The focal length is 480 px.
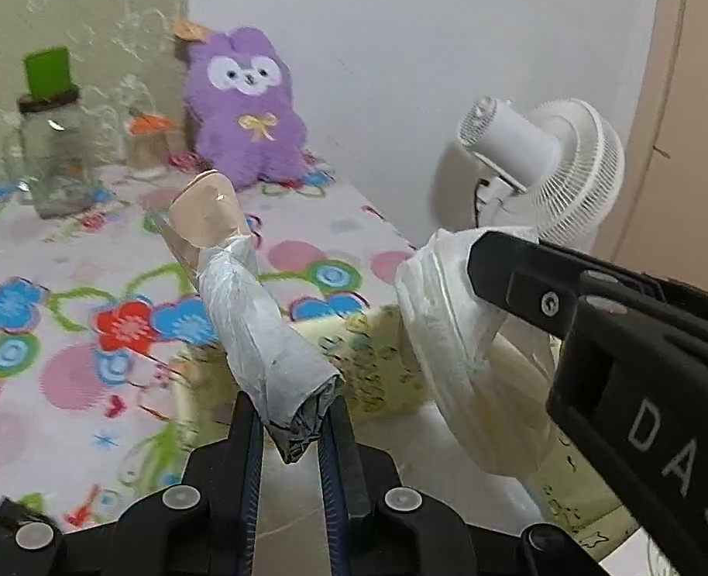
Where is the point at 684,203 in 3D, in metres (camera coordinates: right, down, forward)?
(0.799, -0.193, 0.928)

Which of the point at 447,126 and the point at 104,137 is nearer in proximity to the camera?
the point at 104,137

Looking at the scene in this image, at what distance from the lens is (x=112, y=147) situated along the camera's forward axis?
0.574 m

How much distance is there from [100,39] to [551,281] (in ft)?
2.004

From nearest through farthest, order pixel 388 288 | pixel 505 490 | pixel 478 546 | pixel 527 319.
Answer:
pixel 478 546, pixel 527 319, pixel 505 490, pixel 388 288

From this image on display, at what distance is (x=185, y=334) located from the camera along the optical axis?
0.345 m

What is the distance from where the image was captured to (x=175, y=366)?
18.9cm

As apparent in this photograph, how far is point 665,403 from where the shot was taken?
44 mm

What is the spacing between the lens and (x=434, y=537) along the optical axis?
0.225 feet

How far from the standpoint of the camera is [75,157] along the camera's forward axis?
0.434m

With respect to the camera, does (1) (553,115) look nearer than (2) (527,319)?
No

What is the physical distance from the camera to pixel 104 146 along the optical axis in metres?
0.565

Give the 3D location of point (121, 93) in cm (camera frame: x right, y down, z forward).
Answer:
(-30.0, -26.0, 53.9)

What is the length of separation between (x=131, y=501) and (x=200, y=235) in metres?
0.185

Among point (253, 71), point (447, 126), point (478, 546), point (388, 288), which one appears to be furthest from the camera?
point (447, 126)

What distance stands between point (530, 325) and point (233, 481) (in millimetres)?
84

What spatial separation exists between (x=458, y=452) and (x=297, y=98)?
564 millimetres

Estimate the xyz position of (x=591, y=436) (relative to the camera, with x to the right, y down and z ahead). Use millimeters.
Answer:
(33, 20, 57)

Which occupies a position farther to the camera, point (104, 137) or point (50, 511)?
point (104, 137)

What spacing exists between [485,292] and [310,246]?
0.345m

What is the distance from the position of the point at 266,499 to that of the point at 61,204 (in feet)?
1.312

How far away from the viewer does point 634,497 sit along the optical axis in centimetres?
4.6

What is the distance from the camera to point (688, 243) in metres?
0.937
